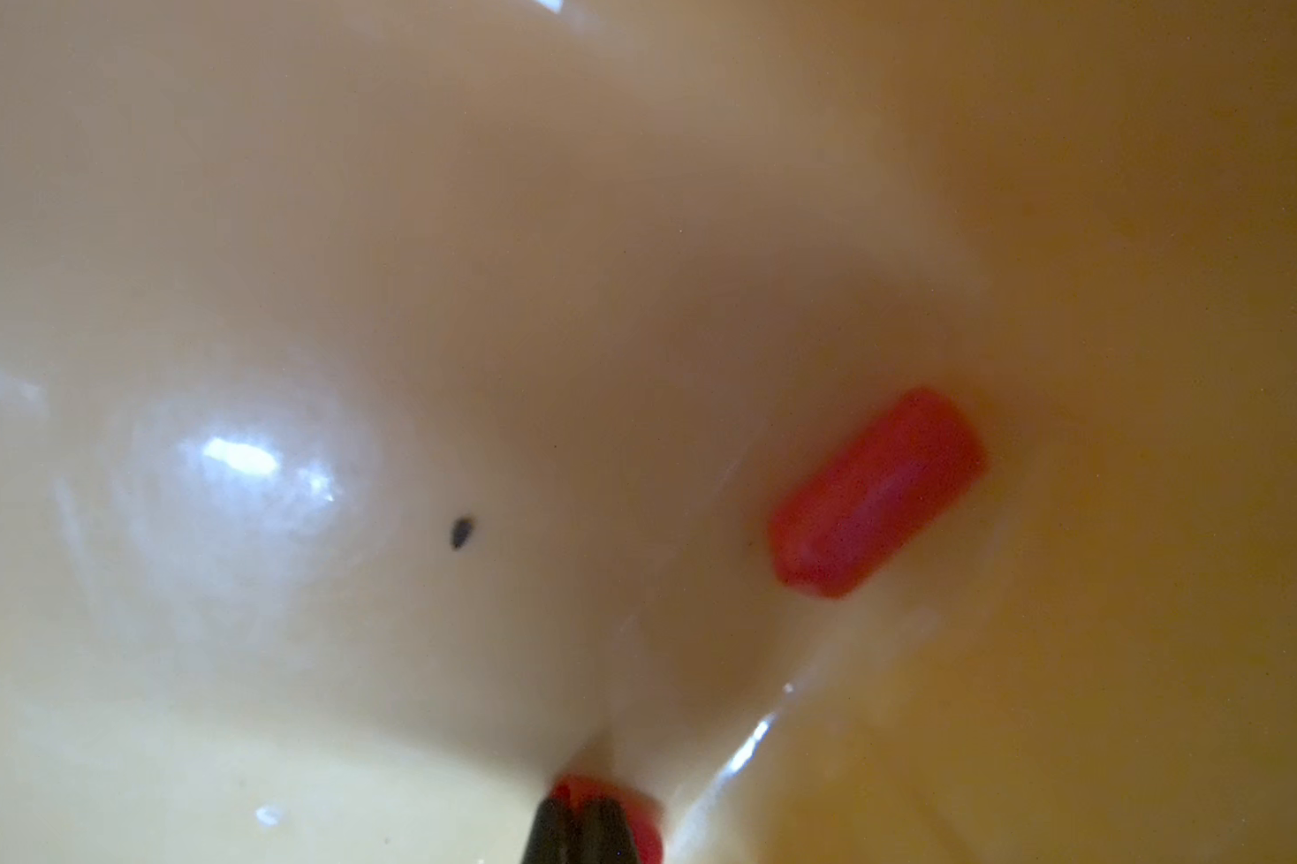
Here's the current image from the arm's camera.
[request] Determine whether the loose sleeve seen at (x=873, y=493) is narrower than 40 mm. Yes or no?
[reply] yes
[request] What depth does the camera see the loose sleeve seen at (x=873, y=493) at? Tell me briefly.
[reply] 77 mm, roughly.
